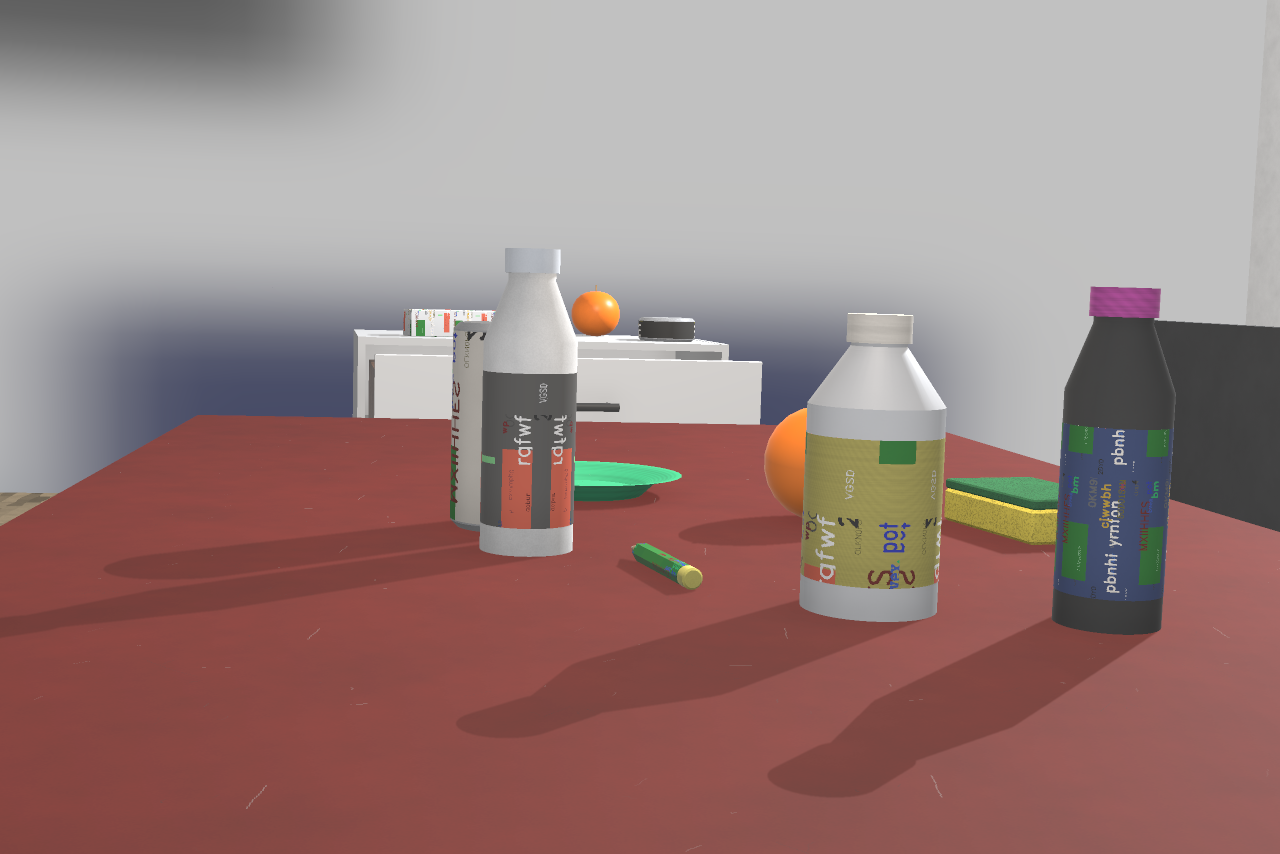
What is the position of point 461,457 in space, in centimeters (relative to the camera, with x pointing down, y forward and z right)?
(1.8, 88.8, -10.5)

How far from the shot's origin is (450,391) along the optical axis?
1.906m

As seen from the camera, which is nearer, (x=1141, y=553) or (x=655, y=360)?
(x=1141, y=553)

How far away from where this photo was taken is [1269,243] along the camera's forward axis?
580.9 cm

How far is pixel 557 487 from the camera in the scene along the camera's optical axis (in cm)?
81.5

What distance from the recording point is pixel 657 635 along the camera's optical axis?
638 millimetres

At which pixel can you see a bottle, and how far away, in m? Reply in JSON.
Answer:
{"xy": [529, 413], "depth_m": 0.805}

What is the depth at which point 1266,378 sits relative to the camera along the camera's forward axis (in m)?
1.403

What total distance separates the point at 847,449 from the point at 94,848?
383 millimetres

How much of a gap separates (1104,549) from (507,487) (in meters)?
0.312

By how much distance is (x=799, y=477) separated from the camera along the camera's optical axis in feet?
3.071

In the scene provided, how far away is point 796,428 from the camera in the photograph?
945 mm

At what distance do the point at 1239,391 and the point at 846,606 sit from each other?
3.001 ft

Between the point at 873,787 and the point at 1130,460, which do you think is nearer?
the point at 873,787

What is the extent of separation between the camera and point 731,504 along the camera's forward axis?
103.1 centimetres

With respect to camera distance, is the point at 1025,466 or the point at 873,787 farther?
the point at 1025,466

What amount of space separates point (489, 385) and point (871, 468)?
0.236 m

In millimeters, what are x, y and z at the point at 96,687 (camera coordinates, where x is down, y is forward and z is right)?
(92, 533, -191)
